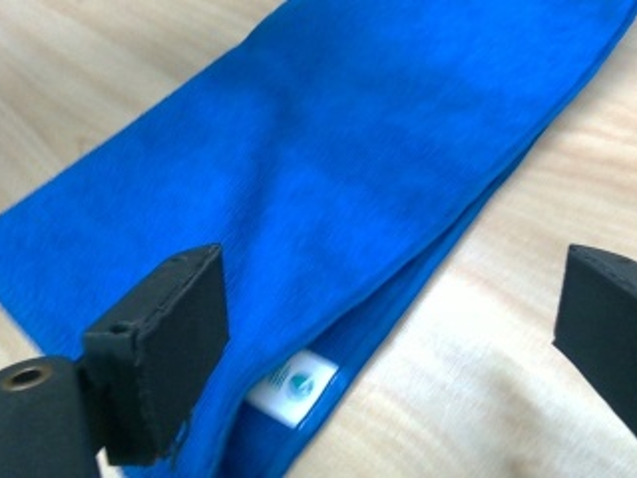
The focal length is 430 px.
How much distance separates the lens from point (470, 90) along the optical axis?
185 millimetres

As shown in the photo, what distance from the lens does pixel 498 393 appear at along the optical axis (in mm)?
126

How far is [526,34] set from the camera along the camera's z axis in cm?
19.4

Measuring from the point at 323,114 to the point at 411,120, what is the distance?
0.039 meters

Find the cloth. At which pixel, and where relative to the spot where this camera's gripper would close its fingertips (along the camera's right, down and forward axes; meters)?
(331, 168), offset (-0.012, -0.036, 0.068)

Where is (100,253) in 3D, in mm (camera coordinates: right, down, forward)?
(-85, 6, 177)

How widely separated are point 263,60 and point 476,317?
0.161 metres

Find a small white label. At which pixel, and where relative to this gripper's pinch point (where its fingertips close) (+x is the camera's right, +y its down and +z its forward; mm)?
[293,389], offset (-26, 41, 28)

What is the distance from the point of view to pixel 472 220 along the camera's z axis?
0.509ft

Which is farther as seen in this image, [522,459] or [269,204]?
[269,204]

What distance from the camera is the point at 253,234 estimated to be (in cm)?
17.0

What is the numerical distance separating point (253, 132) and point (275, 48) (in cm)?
5.7

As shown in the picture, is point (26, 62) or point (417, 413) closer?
point (417, 413)

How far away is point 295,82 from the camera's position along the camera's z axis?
0.678 feet

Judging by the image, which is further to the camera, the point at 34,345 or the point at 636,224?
the point at 34,345

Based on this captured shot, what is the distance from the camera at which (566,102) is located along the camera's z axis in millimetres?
171

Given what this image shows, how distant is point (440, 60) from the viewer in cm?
19.7

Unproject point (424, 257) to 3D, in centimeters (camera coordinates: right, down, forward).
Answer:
(3.8, 0.7, 15.1)

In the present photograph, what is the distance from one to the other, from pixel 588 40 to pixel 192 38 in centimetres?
20.3
